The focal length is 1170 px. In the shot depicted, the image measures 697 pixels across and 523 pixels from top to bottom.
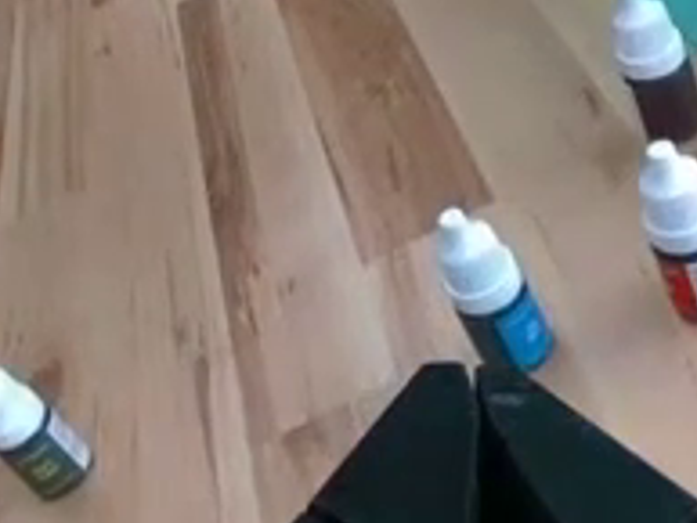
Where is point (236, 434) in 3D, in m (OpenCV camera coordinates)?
(-0.030, 0.047, 0.321)

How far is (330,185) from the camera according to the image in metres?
0.383

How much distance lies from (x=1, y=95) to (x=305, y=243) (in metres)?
0.242

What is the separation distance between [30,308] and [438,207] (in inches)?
5.91

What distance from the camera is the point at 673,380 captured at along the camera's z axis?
27.2 centimetres

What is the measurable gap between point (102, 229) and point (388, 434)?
0.348 meters

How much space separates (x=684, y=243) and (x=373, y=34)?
0.207 meters

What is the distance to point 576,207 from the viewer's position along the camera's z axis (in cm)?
32.8

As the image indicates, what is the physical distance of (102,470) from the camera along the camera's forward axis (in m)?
0.333

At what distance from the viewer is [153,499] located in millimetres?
317

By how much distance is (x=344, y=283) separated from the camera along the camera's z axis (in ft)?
1.138

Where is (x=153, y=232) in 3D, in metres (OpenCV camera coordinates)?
(-0.068, -0.010, 0.409)

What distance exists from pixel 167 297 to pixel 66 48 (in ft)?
0.724

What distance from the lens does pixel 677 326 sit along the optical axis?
0.283 m

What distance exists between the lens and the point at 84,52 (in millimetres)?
539

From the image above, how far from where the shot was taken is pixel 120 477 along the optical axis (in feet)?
1.079

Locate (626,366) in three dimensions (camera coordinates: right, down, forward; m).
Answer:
(0.067, 0.025, 0.281)

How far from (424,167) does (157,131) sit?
135 millimetres
